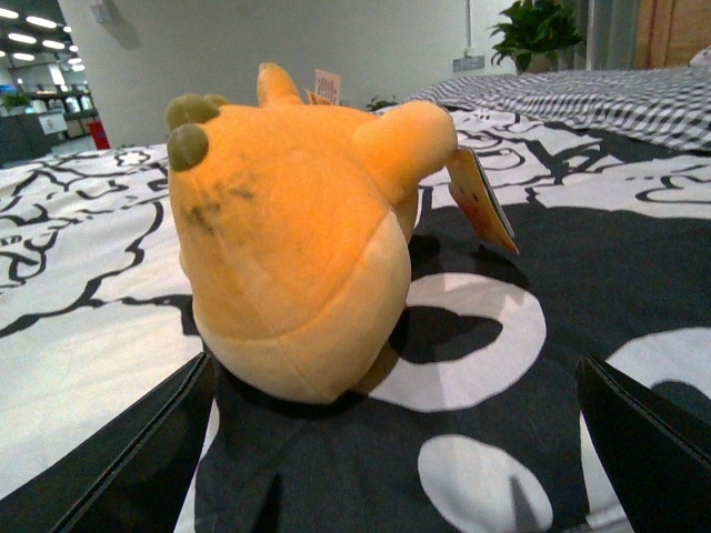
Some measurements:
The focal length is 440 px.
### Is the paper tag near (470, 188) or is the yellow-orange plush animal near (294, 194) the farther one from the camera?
paper tag

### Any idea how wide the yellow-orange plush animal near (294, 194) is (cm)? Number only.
9.3

